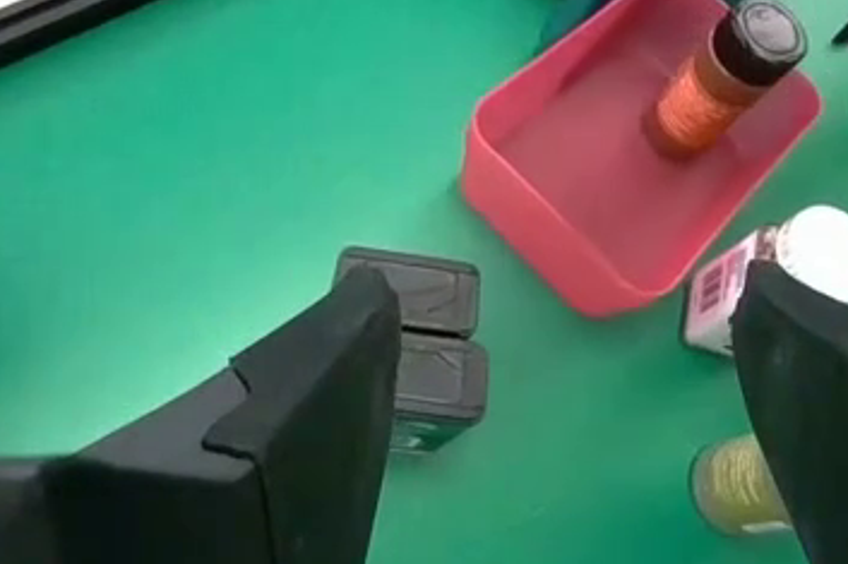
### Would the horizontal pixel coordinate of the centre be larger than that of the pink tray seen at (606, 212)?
no

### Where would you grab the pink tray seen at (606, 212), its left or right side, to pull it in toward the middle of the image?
left

